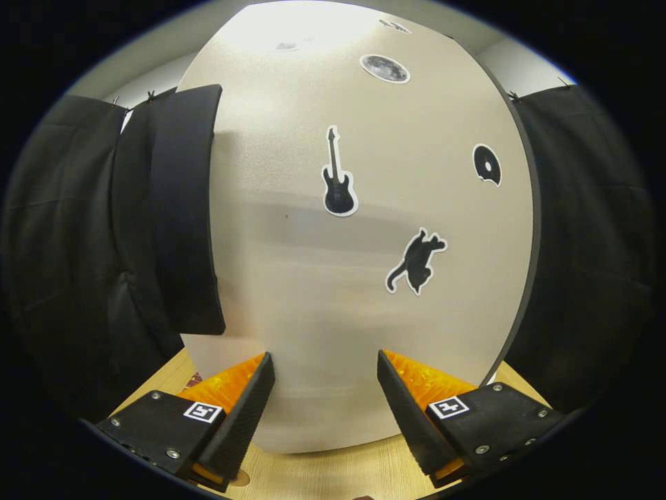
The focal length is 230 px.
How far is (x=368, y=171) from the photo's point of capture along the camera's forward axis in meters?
0.135

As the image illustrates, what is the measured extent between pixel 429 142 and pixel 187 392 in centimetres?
24.4

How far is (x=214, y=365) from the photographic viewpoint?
5.32 inches

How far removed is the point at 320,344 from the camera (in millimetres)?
151

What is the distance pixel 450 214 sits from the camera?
153 millimetres

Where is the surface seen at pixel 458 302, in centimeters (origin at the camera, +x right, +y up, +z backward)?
(11.3, -5.2, -17.1)

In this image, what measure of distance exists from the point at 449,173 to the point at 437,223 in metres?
0.047

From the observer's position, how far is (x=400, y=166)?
13.9 cm

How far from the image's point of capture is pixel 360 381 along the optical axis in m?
0.165

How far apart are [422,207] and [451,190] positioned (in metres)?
0.034

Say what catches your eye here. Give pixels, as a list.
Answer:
- dark upright bar (184, 207)
- door (361, 292)

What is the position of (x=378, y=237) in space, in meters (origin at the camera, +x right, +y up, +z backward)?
(0.030, 0.010, -0.144)

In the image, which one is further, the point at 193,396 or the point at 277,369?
the point at 277,369

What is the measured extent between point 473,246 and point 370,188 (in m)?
0.109

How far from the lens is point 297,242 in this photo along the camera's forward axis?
0.135m

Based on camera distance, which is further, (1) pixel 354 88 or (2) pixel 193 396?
(1) pixel 354 88

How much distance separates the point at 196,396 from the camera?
76 mm
